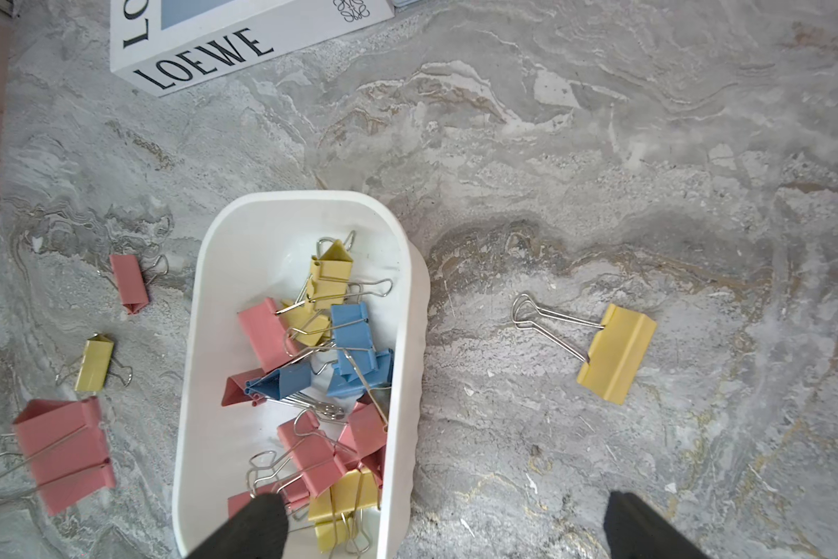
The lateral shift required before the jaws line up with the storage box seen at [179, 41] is 0.234 meters left.
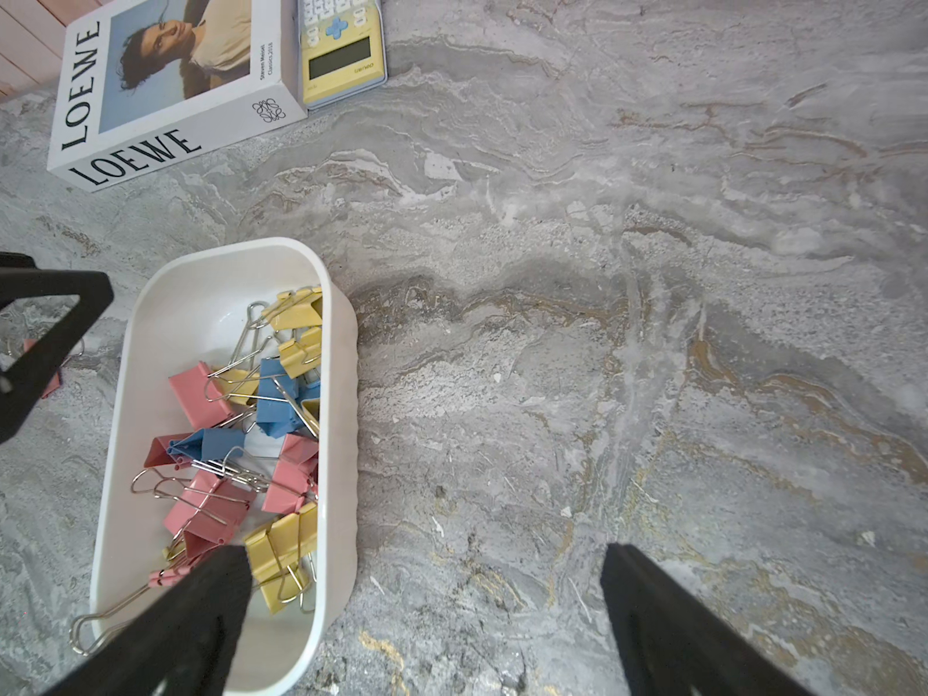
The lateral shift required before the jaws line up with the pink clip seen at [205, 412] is 0.166 meters left.
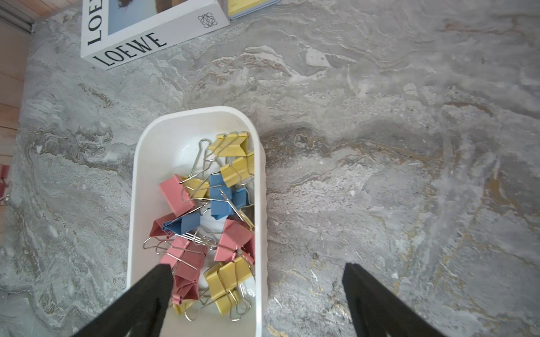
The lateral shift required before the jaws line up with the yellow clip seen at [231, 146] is 0.037 meters left.
